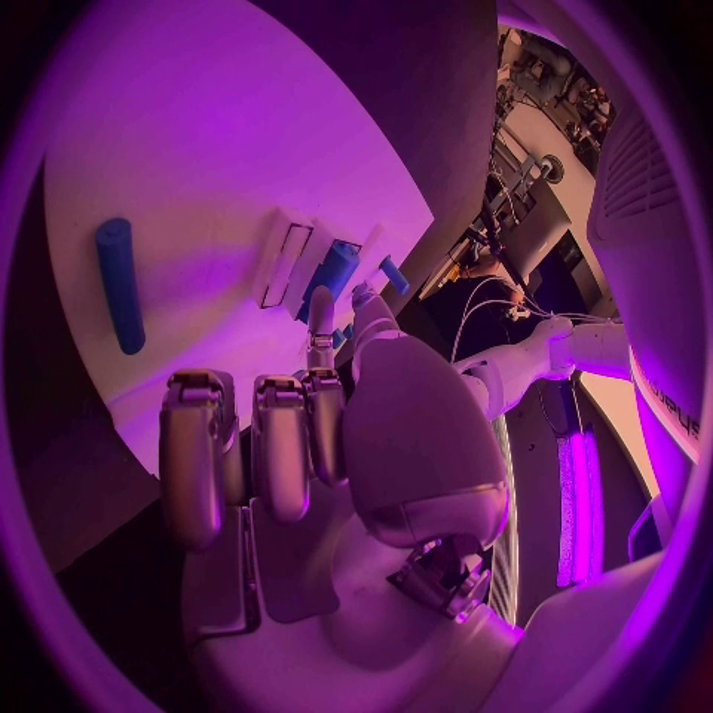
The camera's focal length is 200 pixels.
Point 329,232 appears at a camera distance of 118 millimeters.
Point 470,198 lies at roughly 338 millimeters from the camera.
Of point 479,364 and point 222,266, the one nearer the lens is point 222,266.
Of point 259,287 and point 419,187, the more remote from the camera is point 419,187.
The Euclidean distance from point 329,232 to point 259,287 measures 54 millimeters.
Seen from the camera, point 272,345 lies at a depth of 203 millimeters.
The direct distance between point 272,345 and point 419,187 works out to 214 millimeters.
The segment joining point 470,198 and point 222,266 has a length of 475 millimeters.
